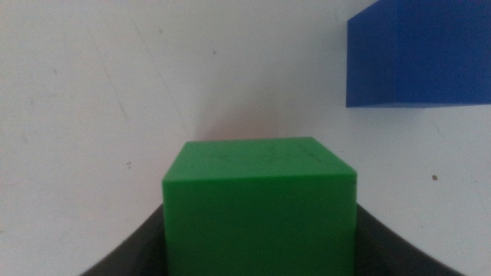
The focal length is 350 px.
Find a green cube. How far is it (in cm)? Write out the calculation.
Pixel: (259, 194)
Opposite edges: (164, 206), (355, 206)
Apparent size = 355 - 164 = 191 px
Physical size: about 5.4 cm
Depth = focal length * physical size / apparent size = 350 * 5.4 / 191 = 9.9 cm
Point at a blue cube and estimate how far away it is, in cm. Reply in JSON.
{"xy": [420, 39], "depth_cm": 15.2}
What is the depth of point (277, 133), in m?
0.192
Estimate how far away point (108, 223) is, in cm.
18.5
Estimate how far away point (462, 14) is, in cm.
15.4
